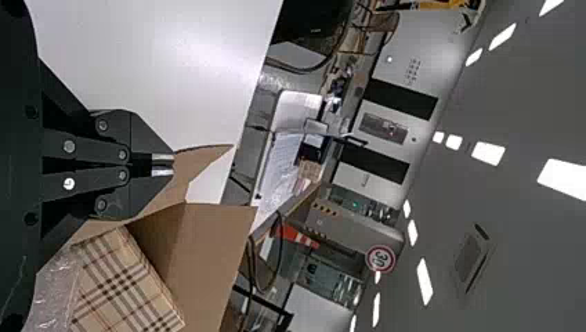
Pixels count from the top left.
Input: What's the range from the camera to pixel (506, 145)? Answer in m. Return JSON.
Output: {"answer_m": 4.137}
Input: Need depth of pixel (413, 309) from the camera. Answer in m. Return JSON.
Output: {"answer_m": 5.035}
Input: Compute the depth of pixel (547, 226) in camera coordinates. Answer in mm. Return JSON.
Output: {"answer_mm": 2650}
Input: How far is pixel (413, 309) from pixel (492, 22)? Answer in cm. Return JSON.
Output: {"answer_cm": 735.1}
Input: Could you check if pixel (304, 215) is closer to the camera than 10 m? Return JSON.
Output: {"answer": true}
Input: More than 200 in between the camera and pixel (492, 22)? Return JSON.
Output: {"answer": true}
